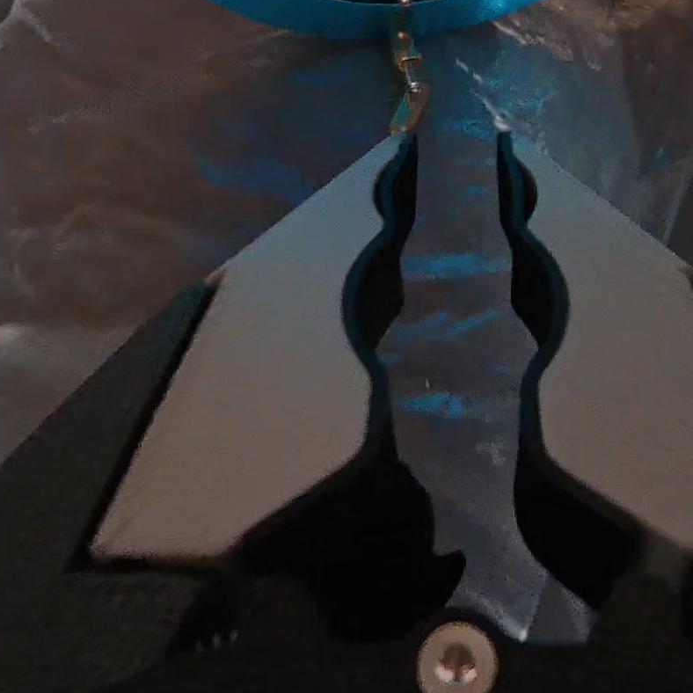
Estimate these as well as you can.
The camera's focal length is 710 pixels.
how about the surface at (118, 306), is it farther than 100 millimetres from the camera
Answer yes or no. Yes
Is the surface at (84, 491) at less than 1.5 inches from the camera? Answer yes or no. No
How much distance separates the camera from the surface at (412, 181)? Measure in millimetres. 130 millimetres
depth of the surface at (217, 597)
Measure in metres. 0.070 metres
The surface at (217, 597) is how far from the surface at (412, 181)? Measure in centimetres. 8.3 centimetres
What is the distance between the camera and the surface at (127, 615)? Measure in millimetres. 68 millimetres
